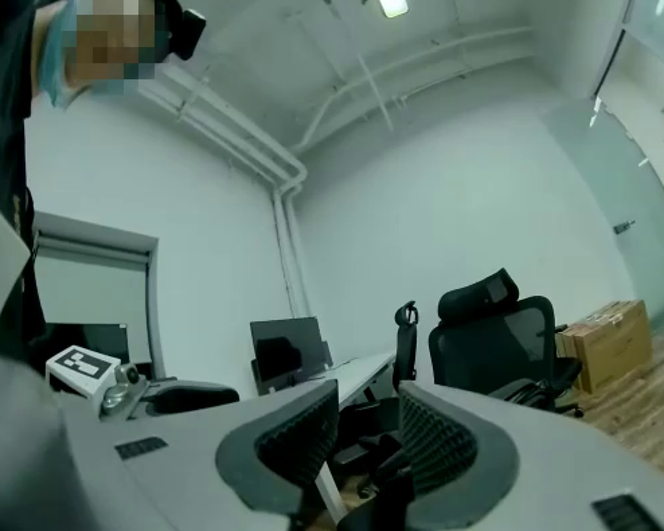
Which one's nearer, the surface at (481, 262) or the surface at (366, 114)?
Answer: The surface at (481, 262).
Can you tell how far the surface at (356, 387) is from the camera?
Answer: 95 centimetres.
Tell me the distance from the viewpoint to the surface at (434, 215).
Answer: 180 centimetres.
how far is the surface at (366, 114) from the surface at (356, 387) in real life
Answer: 314 centimetres.
